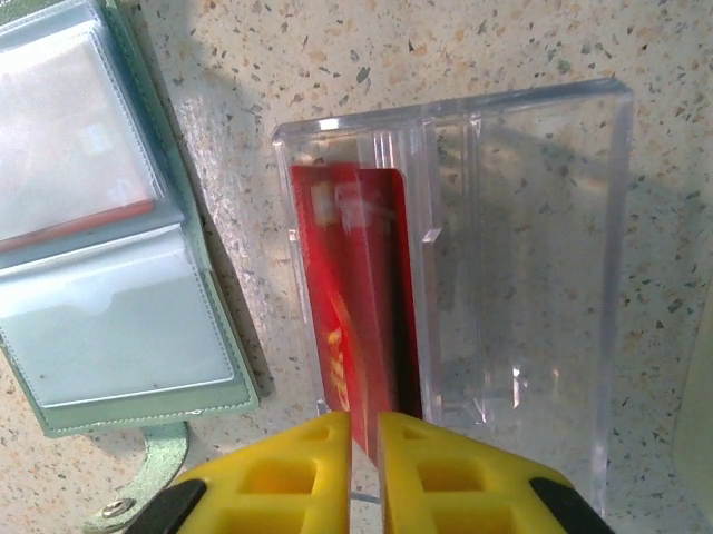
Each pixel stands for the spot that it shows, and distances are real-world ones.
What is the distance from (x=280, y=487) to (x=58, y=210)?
0.131 m

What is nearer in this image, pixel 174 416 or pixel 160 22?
pixel 160 22

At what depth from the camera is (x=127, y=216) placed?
0.147 m

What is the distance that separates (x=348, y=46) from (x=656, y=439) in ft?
0.560

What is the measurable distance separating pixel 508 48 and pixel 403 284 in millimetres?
79

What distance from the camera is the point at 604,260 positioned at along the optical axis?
0.138 meters

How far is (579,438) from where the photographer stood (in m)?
0.159

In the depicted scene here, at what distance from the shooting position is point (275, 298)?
0.526ft

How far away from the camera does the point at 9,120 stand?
0.462ft

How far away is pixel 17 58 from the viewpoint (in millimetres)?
135

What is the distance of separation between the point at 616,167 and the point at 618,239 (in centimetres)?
2.3

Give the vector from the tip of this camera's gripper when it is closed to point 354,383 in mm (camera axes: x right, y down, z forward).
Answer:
(-2, -6, 18)

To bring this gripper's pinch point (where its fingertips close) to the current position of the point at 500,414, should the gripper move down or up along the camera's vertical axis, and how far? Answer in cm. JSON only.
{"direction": "down", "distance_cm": 1.8}

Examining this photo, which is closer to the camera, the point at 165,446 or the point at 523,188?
the point at 523,188

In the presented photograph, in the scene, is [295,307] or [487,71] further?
[295,307]

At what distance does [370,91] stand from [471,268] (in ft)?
0.214

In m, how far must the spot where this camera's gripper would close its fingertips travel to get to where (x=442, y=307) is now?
0.068

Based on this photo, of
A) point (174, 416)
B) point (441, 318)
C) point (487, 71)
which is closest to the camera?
point (487, 71)

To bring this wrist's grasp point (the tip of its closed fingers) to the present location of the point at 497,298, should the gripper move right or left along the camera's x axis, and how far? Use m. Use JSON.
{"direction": "right", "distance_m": 0.046}

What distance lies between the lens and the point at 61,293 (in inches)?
6.46

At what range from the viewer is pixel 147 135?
140 mm

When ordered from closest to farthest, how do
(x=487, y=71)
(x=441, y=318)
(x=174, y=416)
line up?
(x=487, y=71) → (x=441, y=318) → (x=174, y=416)

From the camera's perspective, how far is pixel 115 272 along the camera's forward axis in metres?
0.158

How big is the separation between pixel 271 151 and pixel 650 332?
0.139 metres

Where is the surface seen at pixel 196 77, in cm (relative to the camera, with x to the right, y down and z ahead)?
(-5.2, -6.3, 14.0)

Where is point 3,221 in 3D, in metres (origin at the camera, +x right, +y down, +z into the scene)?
(-0.126, -0.018, 0.153)

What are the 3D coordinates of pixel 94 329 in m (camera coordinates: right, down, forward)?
(-0.102, 0.023, 0.167)
